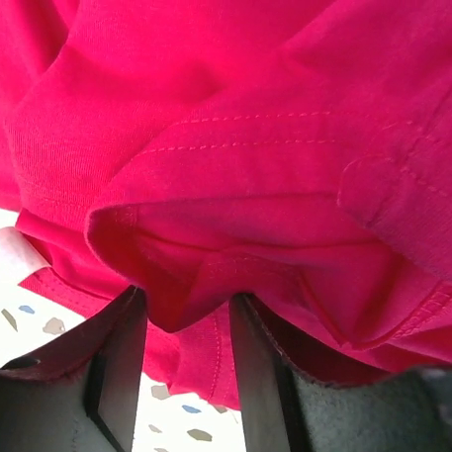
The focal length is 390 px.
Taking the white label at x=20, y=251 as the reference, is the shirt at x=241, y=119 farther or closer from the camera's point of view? Closer.
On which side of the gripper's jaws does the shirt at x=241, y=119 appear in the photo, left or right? Right.
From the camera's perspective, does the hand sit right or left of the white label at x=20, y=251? Right.
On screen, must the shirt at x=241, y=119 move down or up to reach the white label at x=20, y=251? Down.
